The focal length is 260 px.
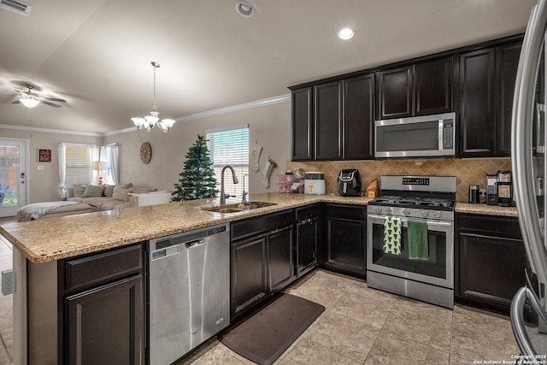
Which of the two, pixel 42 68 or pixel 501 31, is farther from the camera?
pixel 42 68

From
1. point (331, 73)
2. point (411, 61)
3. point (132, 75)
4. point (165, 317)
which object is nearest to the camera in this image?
point (165, 317)

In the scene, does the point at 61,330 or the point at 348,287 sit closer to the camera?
the point at 61,330

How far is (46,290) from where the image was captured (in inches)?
48.8

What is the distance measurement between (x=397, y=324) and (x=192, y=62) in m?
3.61

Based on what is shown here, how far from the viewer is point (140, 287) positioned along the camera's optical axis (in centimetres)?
146

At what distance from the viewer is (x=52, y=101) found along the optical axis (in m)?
5.03

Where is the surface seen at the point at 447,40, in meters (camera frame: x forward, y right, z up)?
(2.48, 1.64, 1.34)

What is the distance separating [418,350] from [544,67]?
1.98m

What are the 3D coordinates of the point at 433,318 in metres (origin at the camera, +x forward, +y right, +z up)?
(2.23, 1.35, -1.15)

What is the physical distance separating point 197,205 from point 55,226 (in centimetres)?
113

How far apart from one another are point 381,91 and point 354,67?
0.44m

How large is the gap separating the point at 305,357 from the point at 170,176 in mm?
5118

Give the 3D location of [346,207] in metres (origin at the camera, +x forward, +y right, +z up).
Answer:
(2.97, 0.82, -0.28)

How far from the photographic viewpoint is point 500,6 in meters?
2.04

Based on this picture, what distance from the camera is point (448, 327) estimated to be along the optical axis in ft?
6.86

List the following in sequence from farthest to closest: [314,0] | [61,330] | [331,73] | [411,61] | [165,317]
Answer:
[331,73] → [411,61] → [314,0] → [165,317] → [61,330]

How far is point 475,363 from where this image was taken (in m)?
1.69

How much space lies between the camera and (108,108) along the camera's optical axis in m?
5.57

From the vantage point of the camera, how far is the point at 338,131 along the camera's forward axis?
329cm

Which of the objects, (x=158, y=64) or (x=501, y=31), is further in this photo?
(x=158, y=64)

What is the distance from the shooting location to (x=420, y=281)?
2.51 m

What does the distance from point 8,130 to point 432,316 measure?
9.58 metres
